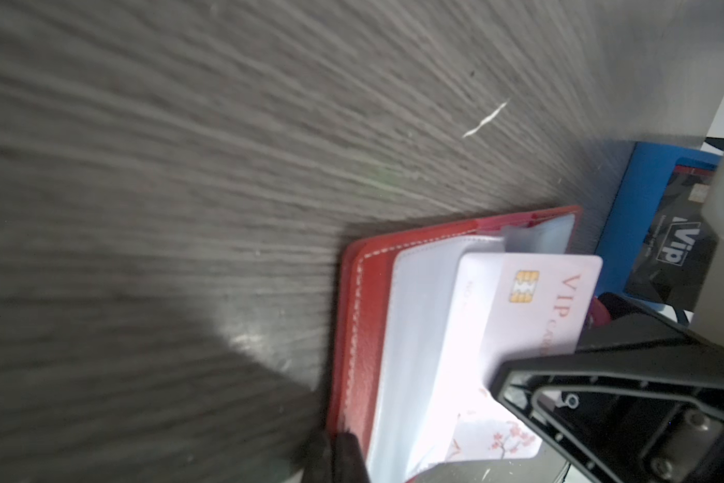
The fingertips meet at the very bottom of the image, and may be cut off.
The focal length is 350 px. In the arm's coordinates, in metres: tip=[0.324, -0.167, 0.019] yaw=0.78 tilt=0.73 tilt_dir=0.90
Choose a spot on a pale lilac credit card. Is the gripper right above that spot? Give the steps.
Pale lilac credit card: pixel (537, 305)
Where the gripper would land: (318, 454)
Gap right in the picture ≈ 0.078 m
Gap up in the picture ≈ 0.024 m
Picture right, in the arm's axes = (cos(yaw), sin(yaw)) = (cos(0.78), sin(0.78)) = (0.711, 0.703)
Picture up, in the arm's axes = (-sin(yaw), cos(yaw)) = (-0.703, 0.711)
Move = gap right × picture right + gap up × picture up = 0.078 × (0.711, 0.703) + 0.024 × (-0.703, 0.711) = (0.039, 0.072) m
Target = tip + move = (0.324, -0.167) + (0.039, 0.072) = (0.363, -0.095) m
Length of the move = √(0.039² + 0.072²) = 0.082 m
Lined up (within 0.02 m)? 0.082 ≥ 0.02, so no
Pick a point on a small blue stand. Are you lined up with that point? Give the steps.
Small blue stand: pixel (646, 216)
Where the gripper would land: (318, 454)
Gap right in the picture ≈ 0.274 m
Gap up in the picture ≈ 0.018 m
Picture right, in the arm's axes = (cos(yaw), sin(yaw)) = (cos(0.78), sin(0.78)) = (0.711, 0.703)
Picture up, in the arm's axes = (-sin(yaw), cos(yaw)) = (-0.703, 0.711)
Move = gap right × picture right + gap up × picture up = 0.274 × (0.711, 0.703) + 0.018 × (-0.703, 0.711) = (0.182, 0.205) m
Target = tip + move = (0.324, -0.167) + (0.182, 0.205) = (0.506, 0.038) m
Length of the move = √(0.182² + 0.205²) = 0.274 m
Lined up (within 0.02 m)? 0.274 ≥ 0.02, so no
